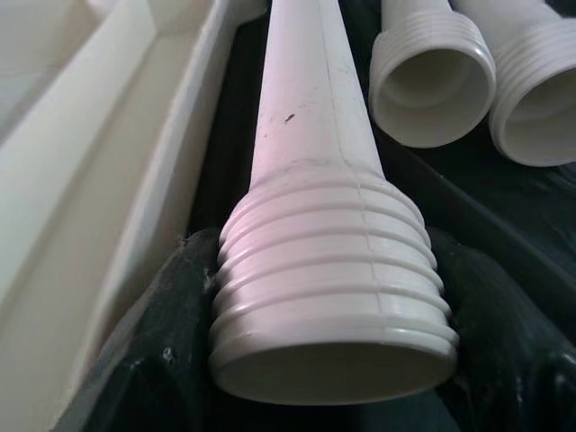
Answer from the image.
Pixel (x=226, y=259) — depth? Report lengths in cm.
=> 7.3
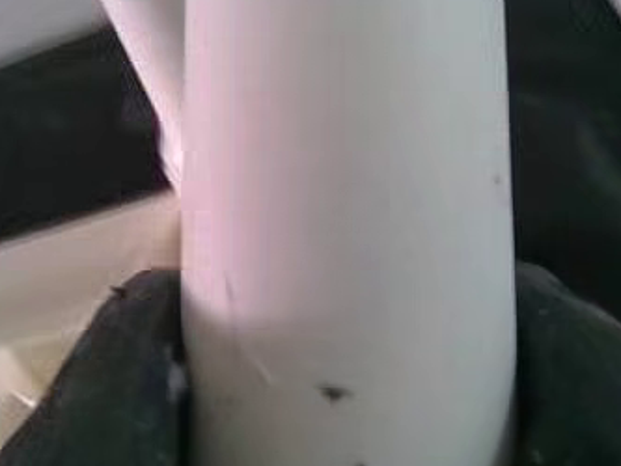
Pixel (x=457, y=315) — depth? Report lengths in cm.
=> 6.8
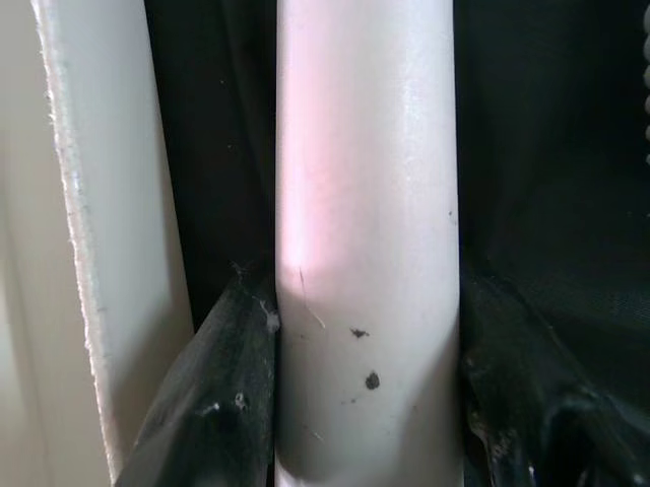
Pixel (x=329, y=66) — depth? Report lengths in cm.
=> 7.0
